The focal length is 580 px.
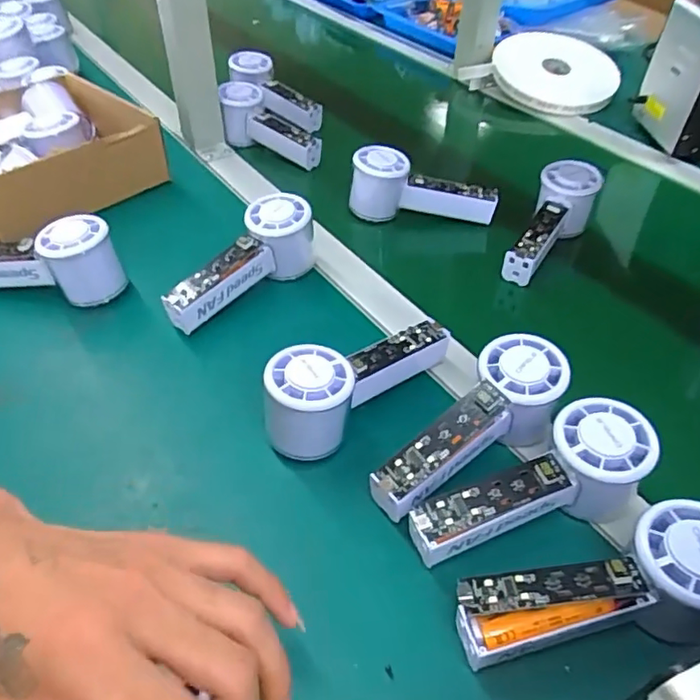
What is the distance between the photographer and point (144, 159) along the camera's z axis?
2.009 feet

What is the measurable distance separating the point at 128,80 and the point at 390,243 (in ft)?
1.845

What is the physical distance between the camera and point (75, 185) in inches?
23.31

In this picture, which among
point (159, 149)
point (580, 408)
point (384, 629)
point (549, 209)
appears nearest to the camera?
point (384, 629)

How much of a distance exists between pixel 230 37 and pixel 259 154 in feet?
1.496

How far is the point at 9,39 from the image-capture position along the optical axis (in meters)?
0.789

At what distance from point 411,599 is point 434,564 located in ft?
0.079

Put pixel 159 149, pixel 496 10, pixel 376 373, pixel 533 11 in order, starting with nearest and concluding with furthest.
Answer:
pixel 376 373 < pixel 159 149 < pixel 496 10 < pixel 533 11

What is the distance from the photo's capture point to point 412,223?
62.2 centimetres

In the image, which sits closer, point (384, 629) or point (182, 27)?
point (384, 629)

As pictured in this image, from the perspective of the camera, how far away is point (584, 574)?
295 mm

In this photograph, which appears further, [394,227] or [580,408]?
[394,227]

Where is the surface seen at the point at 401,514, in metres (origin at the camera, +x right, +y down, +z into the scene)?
(0.032, 0.102, 0.359)

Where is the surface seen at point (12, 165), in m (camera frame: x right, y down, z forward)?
(-0.315, -0.172, 0.538)

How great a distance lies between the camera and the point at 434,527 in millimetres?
325

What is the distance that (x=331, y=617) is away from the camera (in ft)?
1.081

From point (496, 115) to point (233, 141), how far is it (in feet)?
1.382

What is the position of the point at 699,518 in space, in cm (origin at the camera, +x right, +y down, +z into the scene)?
(18.2, 8.8, 30.0)

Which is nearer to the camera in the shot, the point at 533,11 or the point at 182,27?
the point at 182,27

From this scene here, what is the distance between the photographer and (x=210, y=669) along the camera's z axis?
216 millimetres

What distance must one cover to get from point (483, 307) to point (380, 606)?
379 mm

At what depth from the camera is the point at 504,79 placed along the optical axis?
0.838 metres

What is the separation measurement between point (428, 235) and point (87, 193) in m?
0.365
